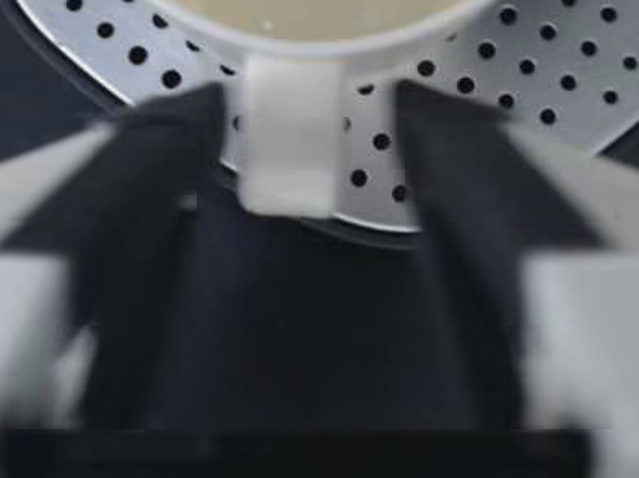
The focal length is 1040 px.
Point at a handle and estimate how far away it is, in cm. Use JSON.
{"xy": [291, 98], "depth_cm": 13.9}
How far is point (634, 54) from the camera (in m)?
0.225
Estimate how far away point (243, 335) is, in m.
0.250
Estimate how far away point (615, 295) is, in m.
0.064
